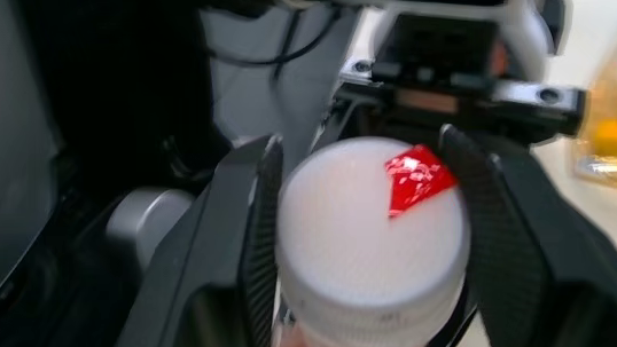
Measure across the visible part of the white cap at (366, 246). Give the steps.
Real size: about 3.4 cm
Edges: (278, 246), (468, 246)
Size in pixels = 468 - 278 = 190 px
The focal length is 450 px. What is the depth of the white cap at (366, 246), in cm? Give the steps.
Depth = focal length * real size / size in pixels = 450 * 3.4 / 190 = 8.1 cm
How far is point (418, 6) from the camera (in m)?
0.13
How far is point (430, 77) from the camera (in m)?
0.13
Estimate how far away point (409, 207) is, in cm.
8.2
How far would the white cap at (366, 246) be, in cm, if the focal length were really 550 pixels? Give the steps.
Depth = focal length * real size / size in pixels = 550 * 3.4 / 190 = 9.8 cm
